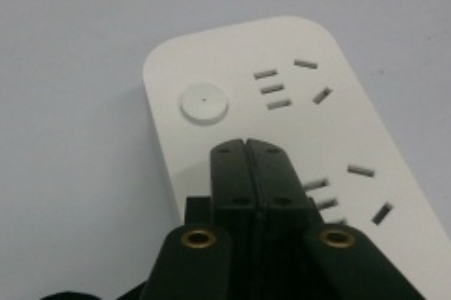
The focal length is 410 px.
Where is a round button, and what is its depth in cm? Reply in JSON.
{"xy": [202, 101], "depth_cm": 12.4}
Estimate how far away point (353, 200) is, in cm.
11.1
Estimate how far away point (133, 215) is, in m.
0.144
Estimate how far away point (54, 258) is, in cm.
13.7
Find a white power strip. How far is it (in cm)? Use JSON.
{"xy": [254, 79], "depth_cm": 13.0}
